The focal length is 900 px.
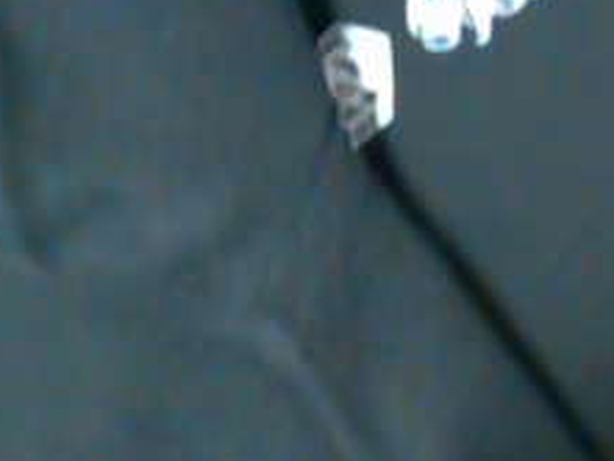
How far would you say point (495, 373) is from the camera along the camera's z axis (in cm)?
16.4

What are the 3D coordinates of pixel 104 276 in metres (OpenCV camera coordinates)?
(-0.040, 0.009, 0.175)

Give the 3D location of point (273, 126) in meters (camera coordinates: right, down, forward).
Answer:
(-0.007, -0.020, 0.177)

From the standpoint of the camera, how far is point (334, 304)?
0.17 meters

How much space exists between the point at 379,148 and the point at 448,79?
2.0 cm

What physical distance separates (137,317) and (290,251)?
3.3cm

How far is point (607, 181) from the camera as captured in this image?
17.7 centimetres

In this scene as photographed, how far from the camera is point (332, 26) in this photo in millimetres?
194

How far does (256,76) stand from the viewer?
0.18 meters

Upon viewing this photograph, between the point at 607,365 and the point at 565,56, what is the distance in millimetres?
63

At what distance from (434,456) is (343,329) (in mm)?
29

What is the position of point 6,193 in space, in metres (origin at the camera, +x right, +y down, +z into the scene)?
(-0.059, -0.007, 0.176)

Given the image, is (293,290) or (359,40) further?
(359,40)

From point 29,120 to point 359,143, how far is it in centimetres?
6.5

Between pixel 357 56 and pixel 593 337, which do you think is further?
pixel 357 56

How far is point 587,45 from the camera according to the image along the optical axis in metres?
0.19

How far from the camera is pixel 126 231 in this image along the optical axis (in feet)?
0.57

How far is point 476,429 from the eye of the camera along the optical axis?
161 millimetres

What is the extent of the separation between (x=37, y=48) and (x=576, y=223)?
0.11 m

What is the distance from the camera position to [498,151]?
0.595 ft
